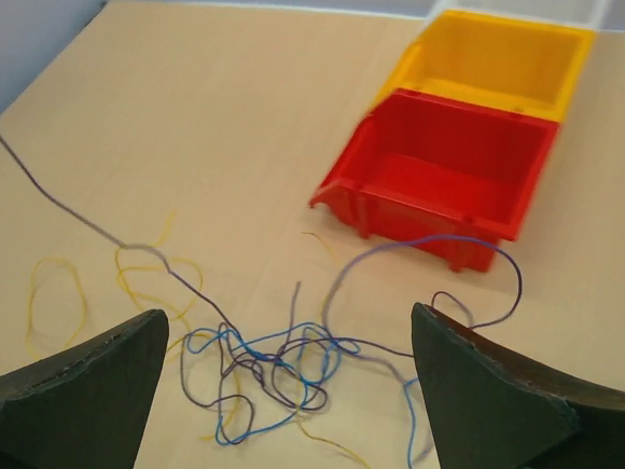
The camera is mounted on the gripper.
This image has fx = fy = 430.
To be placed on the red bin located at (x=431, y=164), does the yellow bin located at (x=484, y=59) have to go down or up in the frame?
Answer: Down
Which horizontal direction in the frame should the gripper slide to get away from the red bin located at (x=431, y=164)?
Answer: Left
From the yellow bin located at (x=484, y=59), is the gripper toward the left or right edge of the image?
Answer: Left
